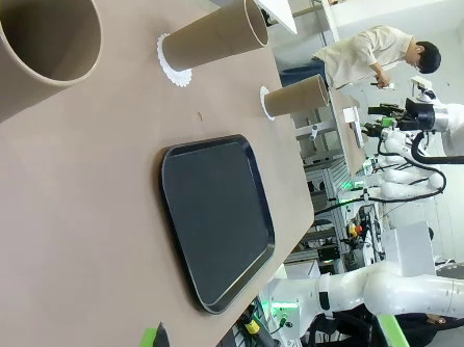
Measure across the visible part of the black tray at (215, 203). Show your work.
True size ~ 26.0 cm
Edge pixels: (199, 143), (240, 290)
Size in the image = sqrt((240 - 199)**2 + (290 - 143)**2) = 153 px
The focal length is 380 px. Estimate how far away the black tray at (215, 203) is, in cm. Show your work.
Depth = focal length * true size / size in the image = 380 * 26.0 / 153 = 64.6 cm
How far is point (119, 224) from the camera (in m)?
0.418
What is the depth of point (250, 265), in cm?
71.2
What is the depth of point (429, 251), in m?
2.425
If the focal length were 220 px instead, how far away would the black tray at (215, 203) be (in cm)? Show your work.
Depth = focal length * true size / size in the image = 220 * 26.0 / 153 = 37.4 cm
